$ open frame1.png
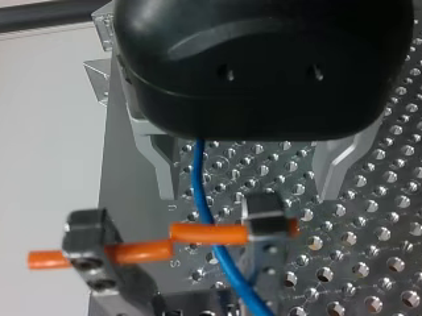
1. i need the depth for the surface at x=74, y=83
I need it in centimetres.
38.5
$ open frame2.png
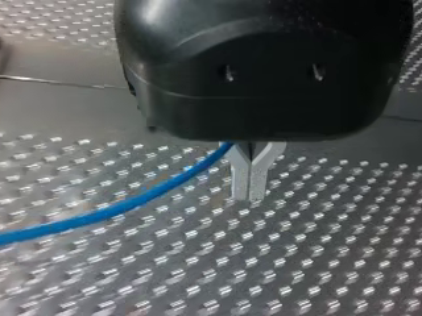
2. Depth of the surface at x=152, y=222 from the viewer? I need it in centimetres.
27.0
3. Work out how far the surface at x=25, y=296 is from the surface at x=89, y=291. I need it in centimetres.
3.3
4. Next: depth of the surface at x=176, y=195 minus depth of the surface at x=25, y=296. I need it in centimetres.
6.8
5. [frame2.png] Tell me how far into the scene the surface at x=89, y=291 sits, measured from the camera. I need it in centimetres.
22.9
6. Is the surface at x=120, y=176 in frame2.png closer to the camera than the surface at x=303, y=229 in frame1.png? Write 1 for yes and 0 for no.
0
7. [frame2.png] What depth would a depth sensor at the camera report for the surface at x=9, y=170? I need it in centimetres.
27.8
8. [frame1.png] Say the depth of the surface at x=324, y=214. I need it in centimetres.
24.6
